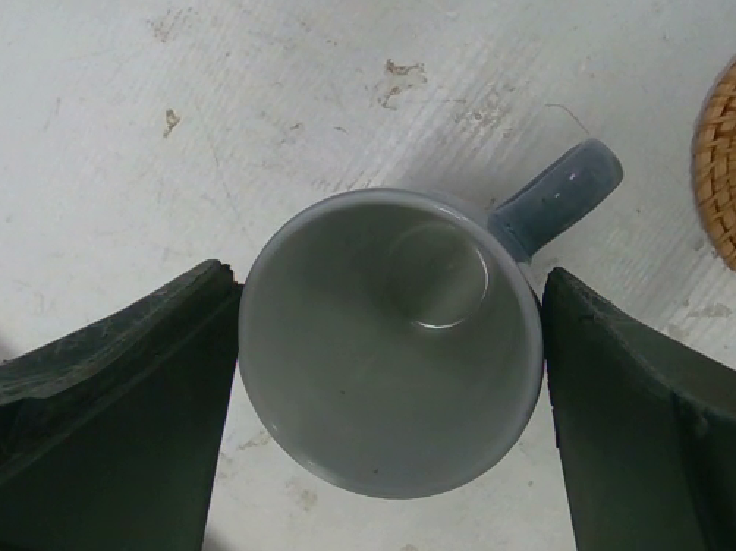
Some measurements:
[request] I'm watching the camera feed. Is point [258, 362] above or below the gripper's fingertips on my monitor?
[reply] below
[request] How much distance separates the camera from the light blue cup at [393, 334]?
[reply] 7.3 in
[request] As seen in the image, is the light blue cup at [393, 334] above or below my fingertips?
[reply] below
